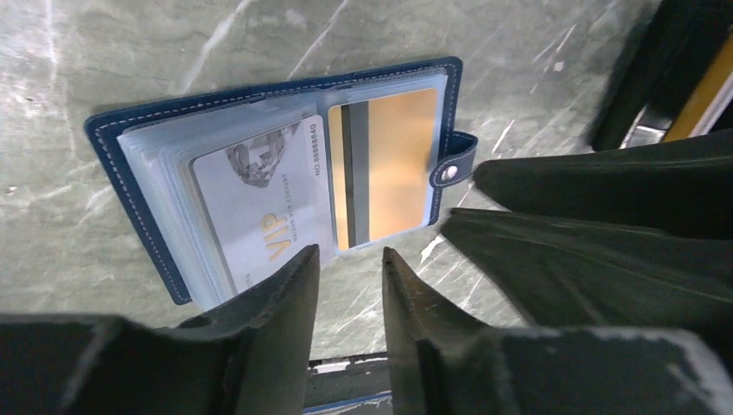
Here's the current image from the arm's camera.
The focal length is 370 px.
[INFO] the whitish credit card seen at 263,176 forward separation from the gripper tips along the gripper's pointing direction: 2 centimetres.
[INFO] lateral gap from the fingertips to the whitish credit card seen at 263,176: 3 centimetres to the left.
